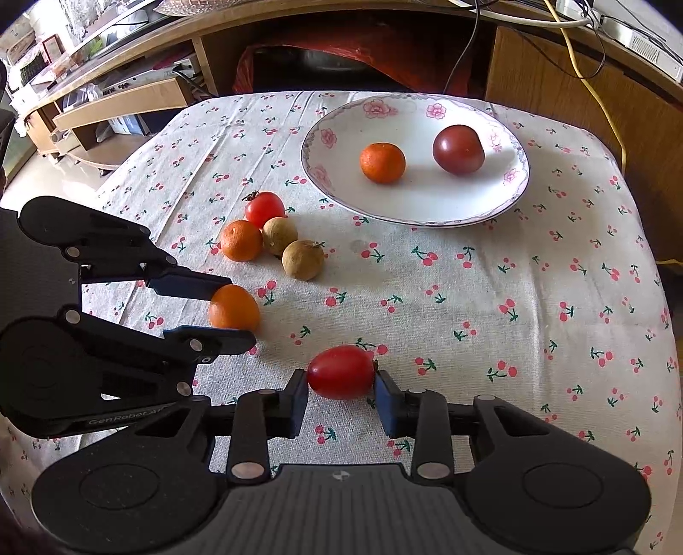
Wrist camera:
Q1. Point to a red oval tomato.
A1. [340, 373]

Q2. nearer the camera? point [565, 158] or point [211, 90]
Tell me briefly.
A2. Looking at point [565, 158] and point [211, 90], what sits nearer the lens is point [565, 158].

